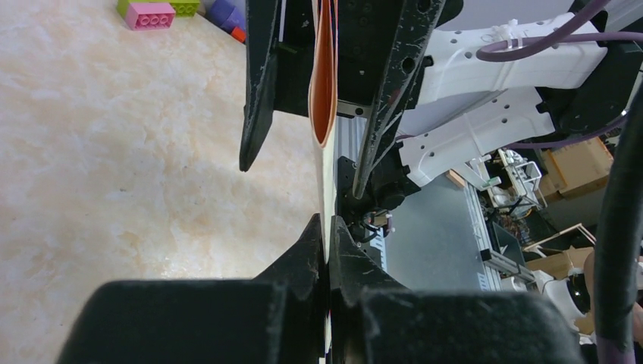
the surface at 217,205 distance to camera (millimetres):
439
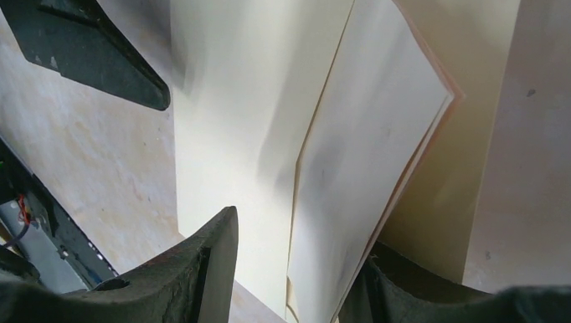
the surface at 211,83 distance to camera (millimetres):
167
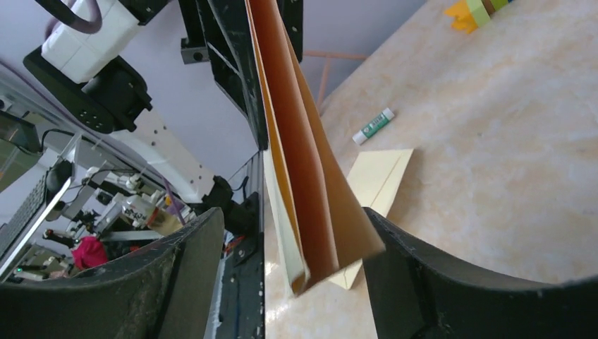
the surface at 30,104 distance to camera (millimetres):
784
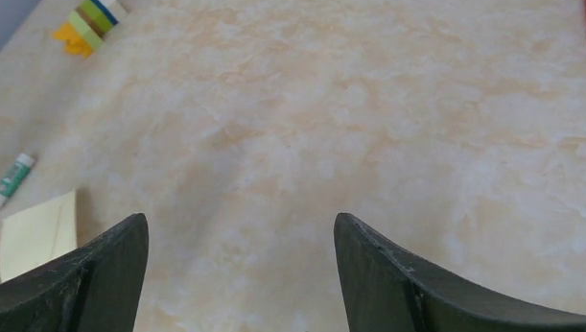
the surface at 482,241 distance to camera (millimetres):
335
